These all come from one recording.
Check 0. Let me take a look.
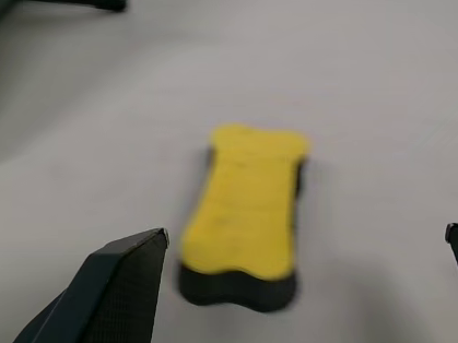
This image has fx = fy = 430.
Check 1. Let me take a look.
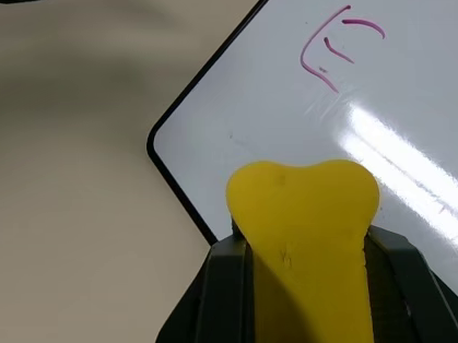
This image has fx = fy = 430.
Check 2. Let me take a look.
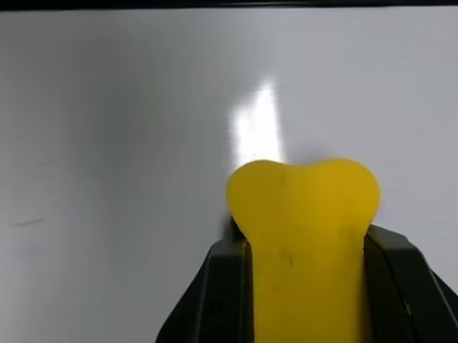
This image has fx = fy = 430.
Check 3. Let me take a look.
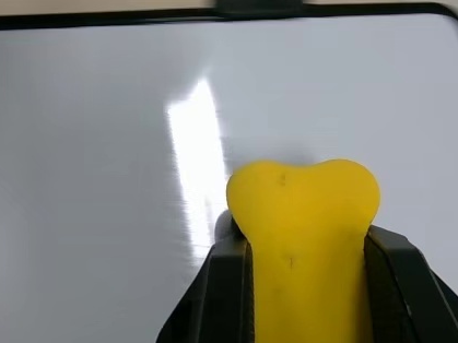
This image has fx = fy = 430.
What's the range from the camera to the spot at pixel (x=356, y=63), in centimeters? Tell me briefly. I'd estimate 14.1 centimetres.
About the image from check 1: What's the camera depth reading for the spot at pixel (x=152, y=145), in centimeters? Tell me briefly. I'd estimate 23.7 centimetres.
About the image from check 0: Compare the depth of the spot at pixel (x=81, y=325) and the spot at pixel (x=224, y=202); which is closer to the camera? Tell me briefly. That's the spot at pixel (x=81, y=325).
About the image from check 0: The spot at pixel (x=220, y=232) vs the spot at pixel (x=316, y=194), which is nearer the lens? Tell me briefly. The nearer one is the spot at pixel (x=220, y=232).
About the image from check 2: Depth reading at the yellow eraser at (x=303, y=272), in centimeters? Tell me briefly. The camera is 8.8 centimetres from the yellow eraser at (x=303, y=272).
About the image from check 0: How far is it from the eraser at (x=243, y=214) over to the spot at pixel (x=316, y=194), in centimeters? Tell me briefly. Roughly 4.1 centimetres in a straight line.
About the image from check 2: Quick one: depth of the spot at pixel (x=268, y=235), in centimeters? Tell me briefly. 9.2 centimetres.
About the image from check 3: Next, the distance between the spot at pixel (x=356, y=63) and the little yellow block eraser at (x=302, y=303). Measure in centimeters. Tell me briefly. Around 8.8 centimetres, point to point.
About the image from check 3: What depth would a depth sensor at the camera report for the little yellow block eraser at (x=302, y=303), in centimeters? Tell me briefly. 8.5 centimetres or so.
